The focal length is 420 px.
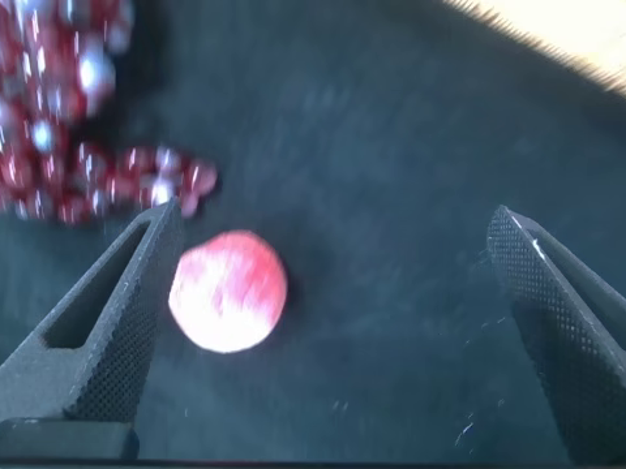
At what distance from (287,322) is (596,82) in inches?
9.52

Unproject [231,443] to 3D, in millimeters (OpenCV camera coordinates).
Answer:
(-63, 161, 322)

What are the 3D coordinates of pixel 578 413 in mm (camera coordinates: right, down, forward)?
(53, 36, 85)

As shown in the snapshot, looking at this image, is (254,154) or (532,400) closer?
(254,154)

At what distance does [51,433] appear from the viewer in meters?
0.06

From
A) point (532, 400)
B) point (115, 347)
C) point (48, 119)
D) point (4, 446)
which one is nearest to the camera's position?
point (4, 446)

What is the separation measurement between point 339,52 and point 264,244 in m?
0.13

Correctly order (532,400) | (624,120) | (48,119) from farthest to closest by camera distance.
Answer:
1. (532,400)
2. (624,120)
3. (48,119)

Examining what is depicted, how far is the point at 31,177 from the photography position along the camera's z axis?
235 millimetres

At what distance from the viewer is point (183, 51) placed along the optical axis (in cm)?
25.1

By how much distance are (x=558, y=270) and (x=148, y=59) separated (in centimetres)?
24.8

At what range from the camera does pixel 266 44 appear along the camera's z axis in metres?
0.25

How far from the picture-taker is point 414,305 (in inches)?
11.38

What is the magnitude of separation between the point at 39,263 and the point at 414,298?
259mm

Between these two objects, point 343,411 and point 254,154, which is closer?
point 254,154

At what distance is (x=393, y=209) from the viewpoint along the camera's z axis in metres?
0.27

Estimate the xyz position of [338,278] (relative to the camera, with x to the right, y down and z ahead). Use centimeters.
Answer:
(1.7, 2.9, 28.6)

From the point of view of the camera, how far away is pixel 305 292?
0.29 meters

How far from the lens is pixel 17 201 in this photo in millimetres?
243

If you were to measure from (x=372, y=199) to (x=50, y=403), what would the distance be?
0.743ft

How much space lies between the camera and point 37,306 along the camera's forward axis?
0.30m

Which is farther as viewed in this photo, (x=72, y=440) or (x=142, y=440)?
(x=142, y=440)

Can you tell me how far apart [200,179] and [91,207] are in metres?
0.07
